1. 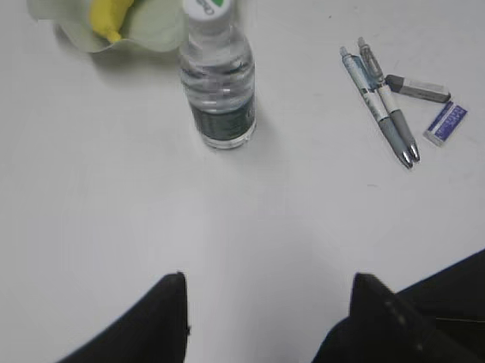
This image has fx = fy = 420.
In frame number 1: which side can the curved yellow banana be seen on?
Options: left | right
left
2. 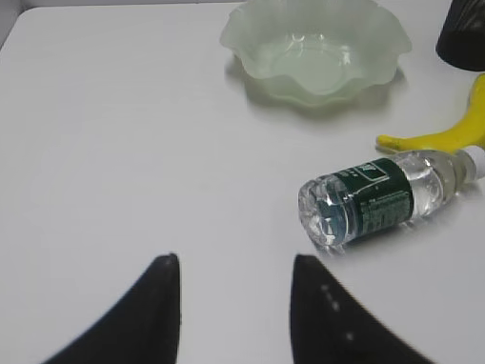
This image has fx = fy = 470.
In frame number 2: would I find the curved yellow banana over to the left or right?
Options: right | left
right
